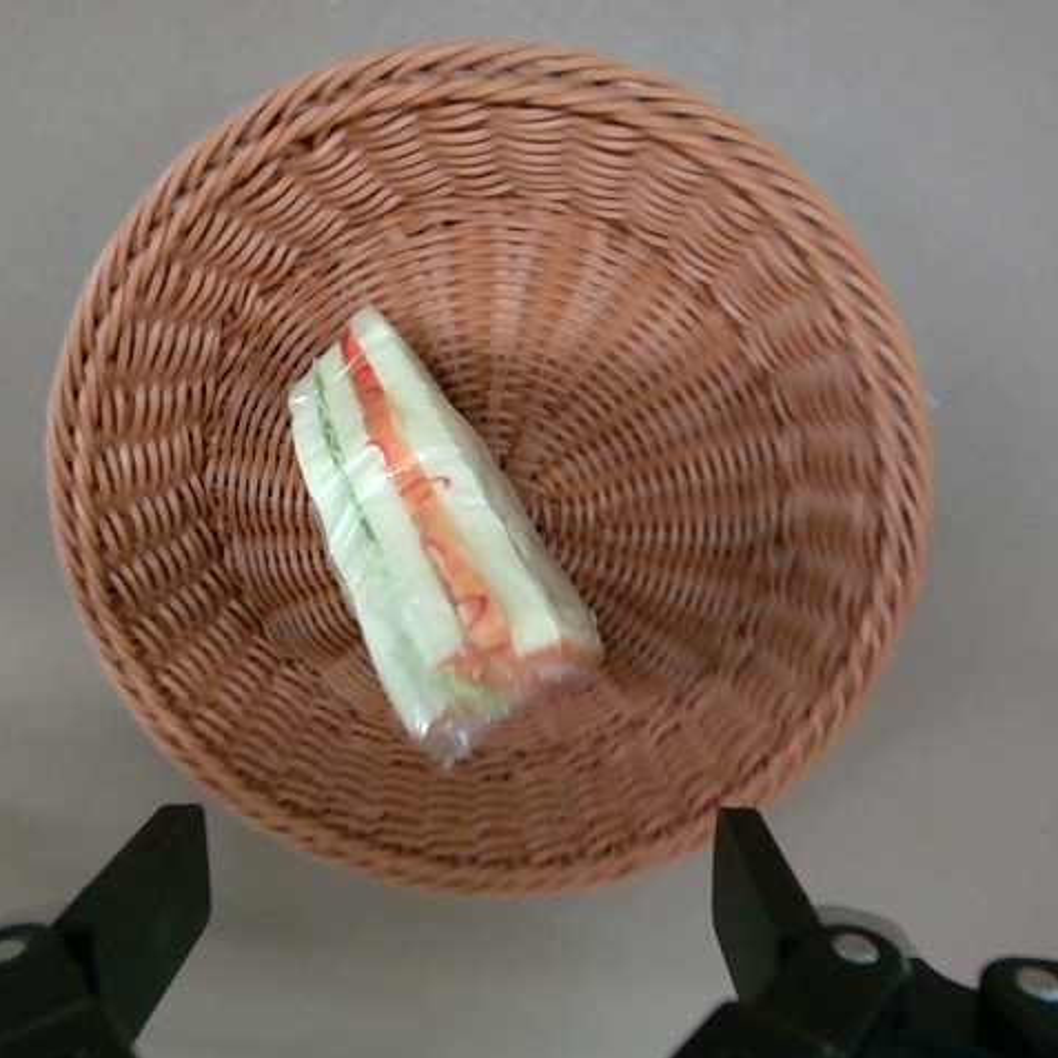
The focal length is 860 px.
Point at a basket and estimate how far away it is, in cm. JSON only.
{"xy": [792, 289], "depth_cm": 27.3}
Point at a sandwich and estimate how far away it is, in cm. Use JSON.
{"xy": [433, 555], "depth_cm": 23.5}
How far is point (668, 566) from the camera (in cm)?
33.5
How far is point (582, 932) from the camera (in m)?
0.41
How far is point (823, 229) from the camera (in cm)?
25.6
